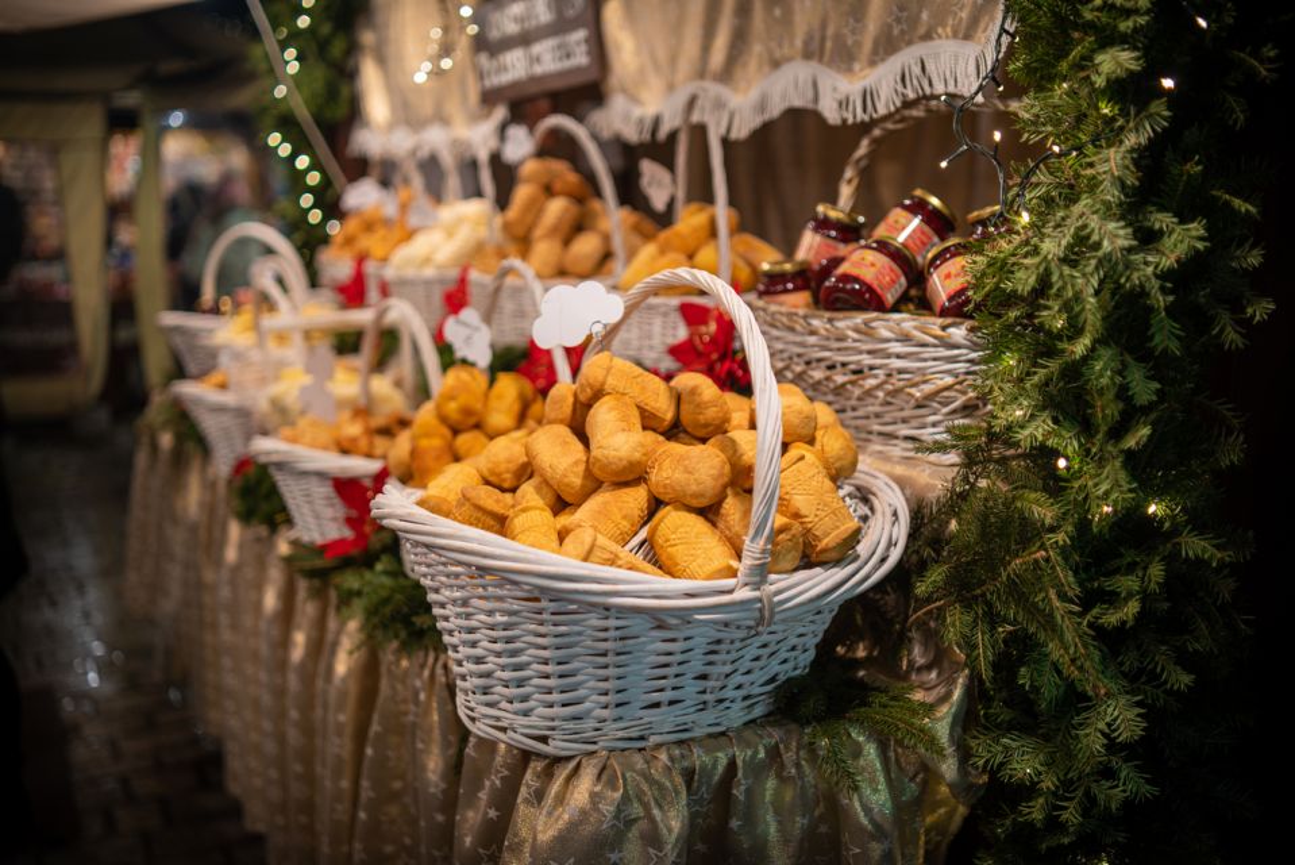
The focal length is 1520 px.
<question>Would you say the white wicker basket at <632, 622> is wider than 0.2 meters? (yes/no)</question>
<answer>yes</answer>
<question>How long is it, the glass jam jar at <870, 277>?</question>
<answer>approx. 0.1 meters</answer>
